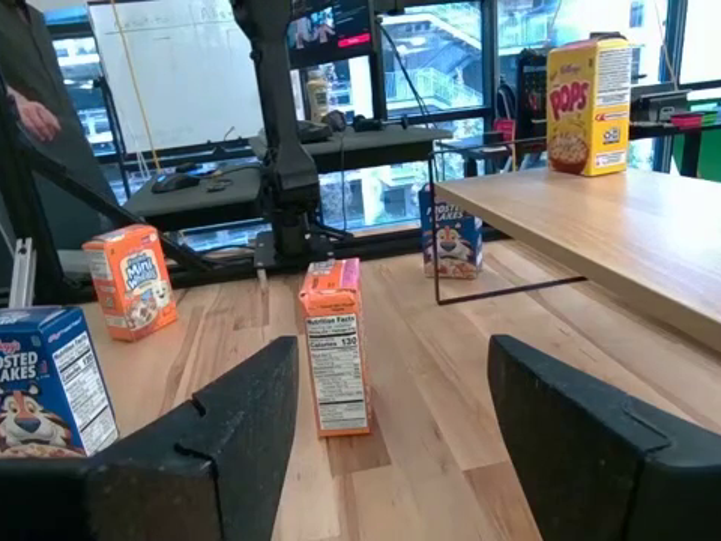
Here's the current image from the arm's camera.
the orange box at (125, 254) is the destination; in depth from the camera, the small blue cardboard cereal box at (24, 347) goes farther
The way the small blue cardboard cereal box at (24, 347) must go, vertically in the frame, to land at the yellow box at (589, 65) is up.
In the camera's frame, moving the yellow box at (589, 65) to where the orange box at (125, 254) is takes 0.482 meters left, 0.172 meters down and 0.110 meters forward.
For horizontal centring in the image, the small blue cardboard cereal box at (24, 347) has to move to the right.
